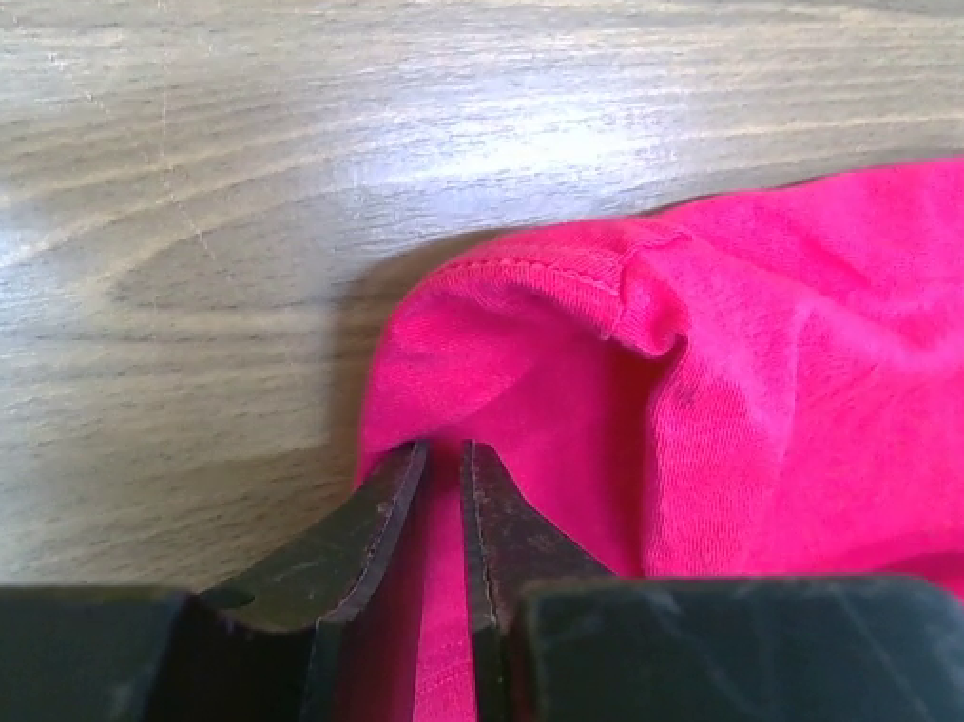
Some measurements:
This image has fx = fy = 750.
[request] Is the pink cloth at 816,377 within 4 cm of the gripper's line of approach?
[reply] No.
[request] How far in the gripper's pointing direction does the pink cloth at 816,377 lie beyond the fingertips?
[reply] About 25 mm.
